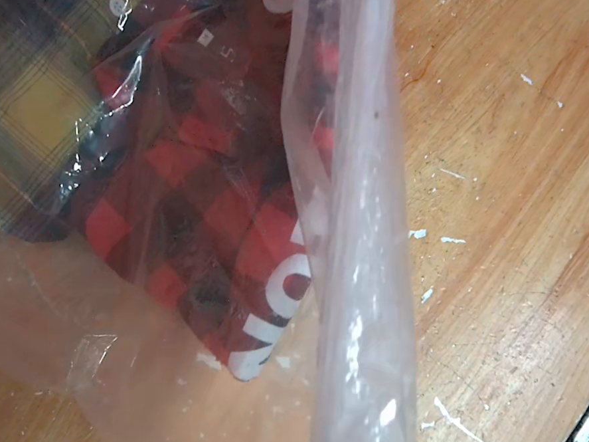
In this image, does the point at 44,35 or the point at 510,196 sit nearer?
the point at 44,35

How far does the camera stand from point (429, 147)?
1.184 feet

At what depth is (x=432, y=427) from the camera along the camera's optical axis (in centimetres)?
30.7

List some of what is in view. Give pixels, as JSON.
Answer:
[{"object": "folded shirt", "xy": [191, 197]}]

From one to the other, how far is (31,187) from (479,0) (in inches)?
14.88

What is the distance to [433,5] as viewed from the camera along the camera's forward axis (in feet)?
1.289

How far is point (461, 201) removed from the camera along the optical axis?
0.350m

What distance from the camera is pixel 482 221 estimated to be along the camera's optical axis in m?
0.346

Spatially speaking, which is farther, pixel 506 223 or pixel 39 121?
pixel 506 223

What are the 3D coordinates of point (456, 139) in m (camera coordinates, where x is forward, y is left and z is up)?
(0.363, -0.132, 0.060)

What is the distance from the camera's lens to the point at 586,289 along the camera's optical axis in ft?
1.089

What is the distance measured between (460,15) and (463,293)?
0.730ft

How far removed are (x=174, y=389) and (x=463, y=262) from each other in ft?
0.759

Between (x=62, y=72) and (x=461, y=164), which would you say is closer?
(x=62, y=72)

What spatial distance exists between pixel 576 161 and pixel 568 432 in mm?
197

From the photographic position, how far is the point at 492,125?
1.200 ft

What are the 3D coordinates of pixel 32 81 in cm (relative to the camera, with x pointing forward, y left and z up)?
(29.5, 16.4, 8.1)

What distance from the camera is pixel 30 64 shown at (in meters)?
0.297
